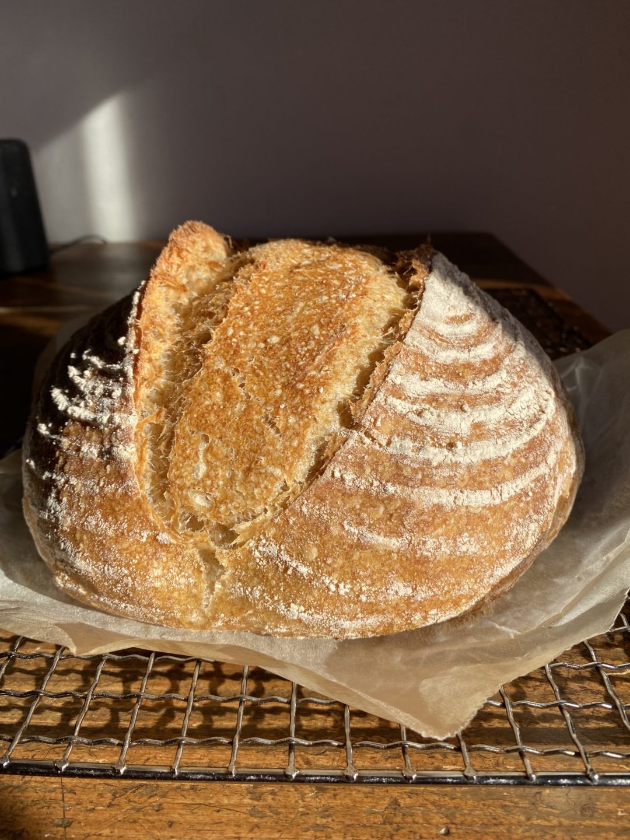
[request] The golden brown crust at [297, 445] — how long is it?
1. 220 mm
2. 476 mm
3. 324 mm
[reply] 1. 220 mm
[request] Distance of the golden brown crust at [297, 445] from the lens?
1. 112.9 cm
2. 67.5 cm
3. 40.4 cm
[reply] 3. 40.4 cm
